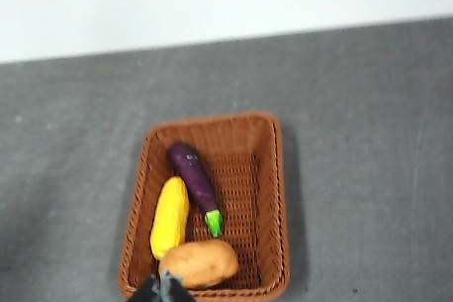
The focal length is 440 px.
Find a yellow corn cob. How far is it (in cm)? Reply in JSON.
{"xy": [170, 216], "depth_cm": 56.3}
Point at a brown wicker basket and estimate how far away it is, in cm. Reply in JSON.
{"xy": [257, 161], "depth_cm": 63.5}
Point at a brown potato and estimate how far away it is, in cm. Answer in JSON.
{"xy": [198, 263], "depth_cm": 49.8}
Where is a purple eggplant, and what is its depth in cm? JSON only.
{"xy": [193, 171], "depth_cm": 60.2}
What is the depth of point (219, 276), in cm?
49.9
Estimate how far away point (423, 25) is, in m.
0.75
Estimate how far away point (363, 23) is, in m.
0.79
